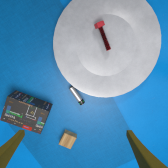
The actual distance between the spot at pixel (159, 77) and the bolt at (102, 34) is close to 176 millimeters.
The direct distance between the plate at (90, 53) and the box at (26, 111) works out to 194 millimeters.
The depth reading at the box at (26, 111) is 326 millimeters.
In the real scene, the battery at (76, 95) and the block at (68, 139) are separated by 118 millimeters, point to point.
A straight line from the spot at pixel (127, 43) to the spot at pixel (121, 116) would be 181 millimeters long.
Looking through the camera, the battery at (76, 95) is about 350 millimeters away.
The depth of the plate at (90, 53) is 335 millimeters.
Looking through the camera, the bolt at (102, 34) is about 312 millimeters away.
